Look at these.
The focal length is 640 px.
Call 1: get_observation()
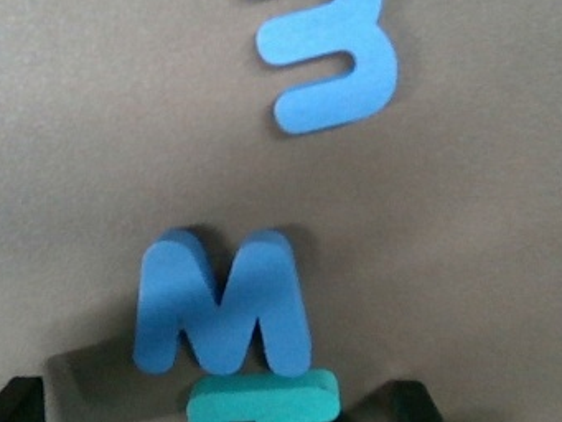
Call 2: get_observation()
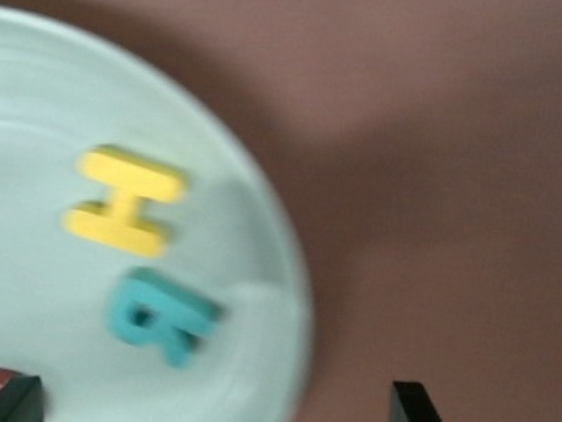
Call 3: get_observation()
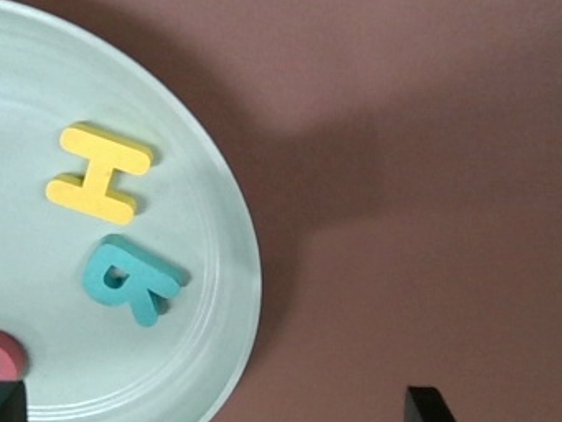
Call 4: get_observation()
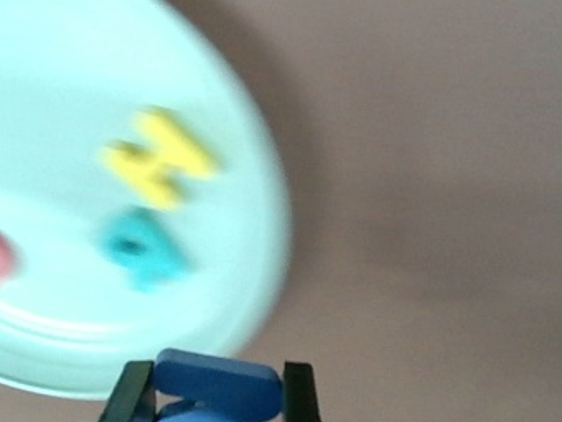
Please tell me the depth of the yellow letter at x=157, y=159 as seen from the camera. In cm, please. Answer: 23.0
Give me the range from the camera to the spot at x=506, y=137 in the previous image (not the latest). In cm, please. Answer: 22.7
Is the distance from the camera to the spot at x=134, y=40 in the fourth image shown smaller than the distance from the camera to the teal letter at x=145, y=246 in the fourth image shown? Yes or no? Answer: yes
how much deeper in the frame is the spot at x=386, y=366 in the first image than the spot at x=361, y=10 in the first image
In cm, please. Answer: 3.1
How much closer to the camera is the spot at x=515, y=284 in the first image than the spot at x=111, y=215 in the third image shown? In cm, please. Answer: 8.8
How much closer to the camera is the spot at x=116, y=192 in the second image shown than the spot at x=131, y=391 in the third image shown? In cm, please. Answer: 6.9
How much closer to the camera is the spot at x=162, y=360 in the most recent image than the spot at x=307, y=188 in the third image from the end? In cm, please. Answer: 6.0
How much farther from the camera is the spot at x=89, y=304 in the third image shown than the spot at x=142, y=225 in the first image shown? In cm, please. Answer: 11.4
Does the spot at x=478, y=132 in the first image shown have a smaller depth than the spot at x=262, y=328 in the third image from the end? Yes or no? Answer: yes
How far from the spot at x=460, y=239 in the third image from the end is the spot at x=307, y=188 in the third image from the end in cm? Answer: 5.4
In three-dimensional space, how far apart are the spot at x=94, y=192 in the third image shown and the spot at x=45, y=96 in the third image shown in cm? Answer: 3.7
